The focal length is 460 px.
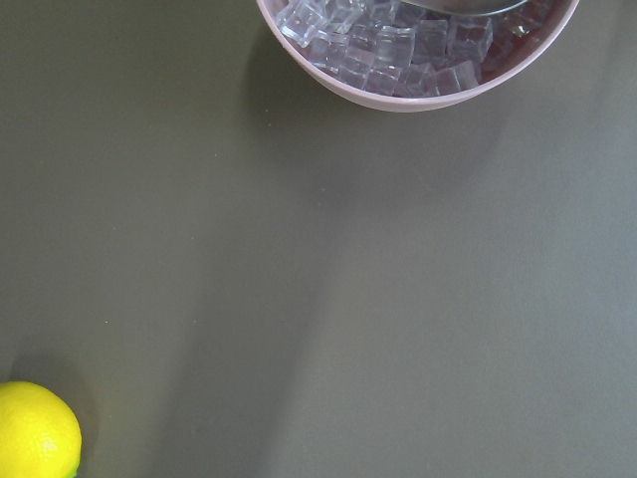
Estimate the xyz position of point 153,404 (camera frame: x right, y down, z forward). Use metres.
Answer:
(-0.130, 0.131, 0.361)

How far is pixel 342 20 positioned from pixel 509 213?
186 millimetres

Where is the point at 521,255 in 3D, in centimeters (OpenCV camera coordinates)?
(15.2, 1.3, 34.8)

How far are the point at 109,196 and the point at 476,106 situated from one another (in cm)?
29.9

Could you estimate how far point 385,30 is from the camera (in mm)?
308

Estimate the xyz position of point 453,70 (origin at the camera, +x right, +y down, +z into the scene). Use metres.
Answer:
(0.085, -0.106, 0.292)

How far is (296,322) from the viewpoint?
0.357 m

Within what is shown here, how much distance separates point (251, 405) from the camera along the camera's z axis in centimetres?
35.6

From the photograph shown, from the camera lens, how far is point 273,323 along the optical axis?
358mm

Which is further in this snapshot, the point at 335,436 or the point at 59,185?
the point at 59,185

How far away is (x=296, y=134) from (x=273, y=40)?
0.080m

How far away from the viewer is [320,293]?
1.170 feet

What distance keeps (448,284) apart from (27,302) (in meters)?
0.336

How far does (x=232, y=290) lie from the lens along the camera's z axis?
361 millimetres

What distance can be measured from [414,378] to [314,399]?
3.08 inches

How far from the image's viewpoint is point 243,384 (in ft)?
1.172

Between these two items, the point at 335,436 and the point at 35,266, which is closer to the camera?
the point at 335,436

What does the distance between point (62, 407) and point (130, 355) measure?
59mm

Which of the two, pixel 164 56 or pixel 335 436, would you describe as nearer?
pixel 335 436

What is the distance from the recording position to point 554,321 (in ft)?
1.127

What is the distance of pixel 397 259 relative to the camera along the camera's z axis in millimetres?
354
